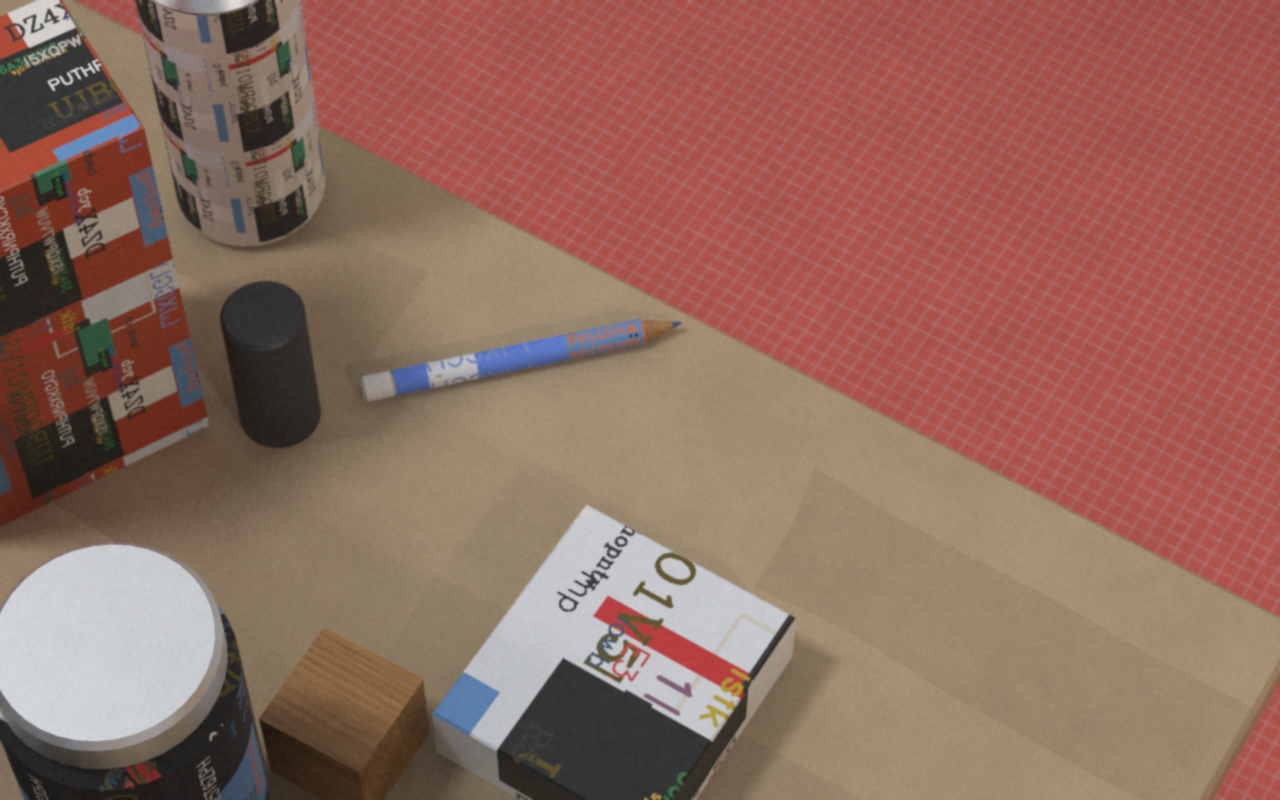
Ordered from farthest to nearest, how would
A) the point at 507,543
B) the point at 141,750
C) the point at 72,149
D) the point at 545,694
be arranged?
the point at 507,543 > the point at 545,694 > the point at 72,149 > the point at 141,750

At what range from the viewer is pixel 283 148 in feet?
3.333

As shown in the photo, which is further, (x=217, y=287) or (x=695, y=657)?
(x=217, y=287)

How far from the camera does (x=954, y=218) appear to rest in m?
2.131

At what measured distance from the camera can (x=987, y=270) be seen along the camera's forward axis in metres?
2.106

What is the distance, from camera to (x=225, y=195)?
1028 millimetres

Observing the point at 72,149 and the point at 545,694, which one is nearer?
the point at 72,149

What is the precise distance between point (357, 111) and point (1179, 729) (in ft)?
4.333

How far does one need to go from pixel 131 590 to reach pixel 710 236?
1.321 m

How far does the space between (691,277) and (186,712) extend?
4.316 ft

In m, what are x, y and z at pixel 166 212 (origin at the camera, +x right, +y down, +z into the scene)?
(-0.169, -0.067, 1.065)

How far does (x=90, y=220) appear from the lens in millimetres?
897

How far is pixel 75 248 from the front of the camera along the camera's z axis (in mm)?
903

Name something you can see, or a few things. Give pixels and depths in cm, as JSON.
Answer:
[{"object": "pen", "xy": [511, 358], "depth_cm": 102.2}, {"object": "block", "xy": [345, 722], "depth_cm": 91.5}]

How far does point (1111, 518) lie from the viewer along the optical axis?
6.551 ft

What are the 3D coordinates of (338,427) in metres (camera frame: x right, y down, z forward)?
(-0.103, 0.009, 1.016)

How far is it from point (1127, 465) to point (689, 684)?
1132 mm

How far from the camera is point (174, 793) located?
0.828 metres
